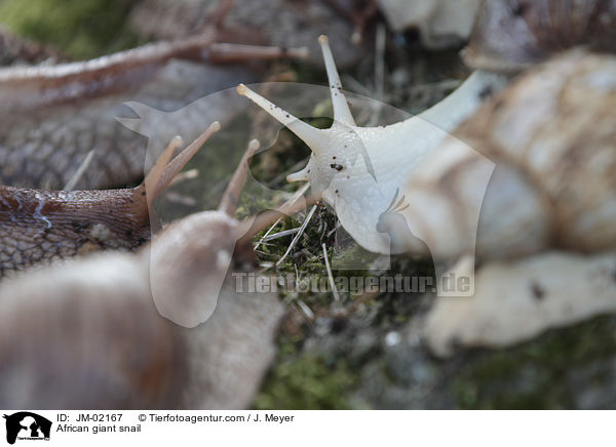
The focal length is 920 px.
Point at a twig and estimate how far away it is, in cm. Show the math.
Location: (298, 235)
Edge pixels: (278, 266), (316, 205)
Size in pixels = sqrt((316 - 278)^2 + (266 - 205)^2) = 72 px
Physical size: about 1.5 cm
Distance from the camera = focal length * physical size / size in pixels = 920 * 1.5 / 72 = 19.2 cm
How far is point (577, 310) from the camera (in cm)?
15.8
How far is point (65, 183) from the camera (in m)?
0.225
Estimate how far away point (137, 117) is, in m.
0.239
